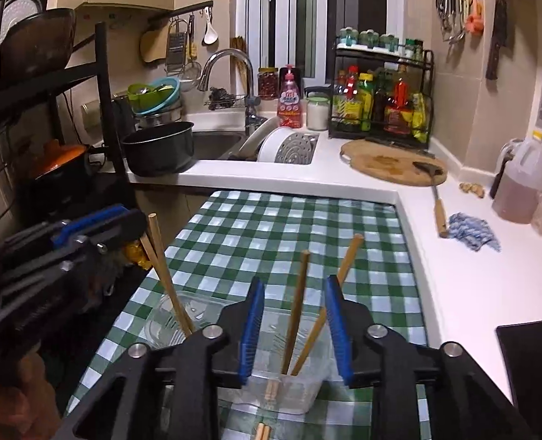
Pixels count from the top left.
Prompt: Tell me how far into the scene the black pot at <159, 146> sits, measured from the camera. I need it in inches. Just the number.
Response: 23.9

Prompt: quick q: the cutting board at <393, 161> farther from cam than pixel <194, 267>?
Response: yep

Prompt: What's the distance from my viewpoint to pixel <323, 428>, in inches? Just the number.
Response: 8.6

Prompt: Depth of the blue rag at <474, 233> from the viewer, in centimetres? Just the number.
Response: 37.5

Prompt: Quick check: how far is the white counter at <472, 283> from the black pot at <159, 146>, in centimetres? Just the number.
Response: 74.8

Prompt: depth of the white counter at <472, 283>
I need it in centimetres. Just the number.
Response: 30.7

